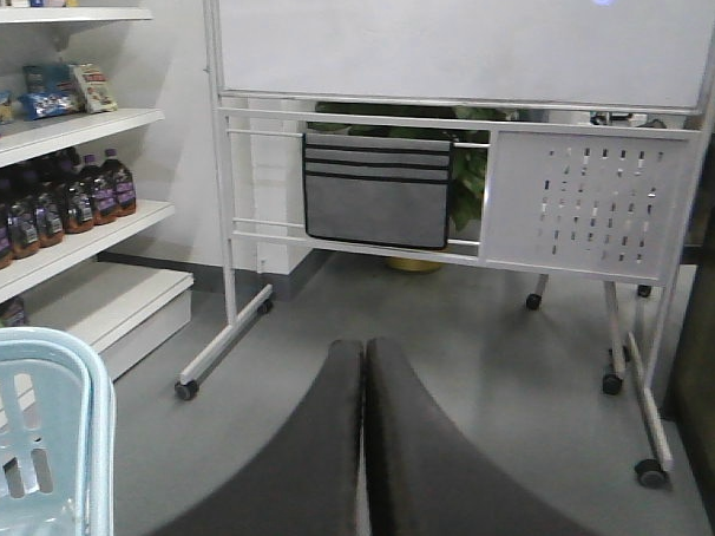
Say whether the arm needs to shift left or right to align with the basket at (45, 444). Left.
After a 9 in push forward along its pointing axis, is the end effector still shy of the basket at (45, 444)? No.
